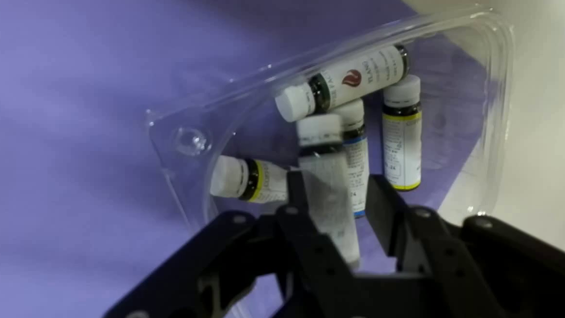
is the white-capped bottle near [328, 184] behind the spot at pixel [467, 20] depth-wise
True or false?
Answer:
false
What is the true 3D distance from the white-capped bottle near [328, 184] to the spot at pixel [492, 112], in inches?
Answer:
8.1 in
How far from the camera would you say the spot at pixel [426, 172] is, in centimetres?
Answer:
29.3 cm
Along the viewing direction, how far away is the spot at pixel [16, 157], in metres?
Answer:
0.156 m
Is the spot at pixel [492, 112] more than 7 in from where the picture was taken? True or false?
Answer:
true
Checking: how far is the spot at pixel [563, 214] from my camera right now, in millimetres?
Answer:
454 mm
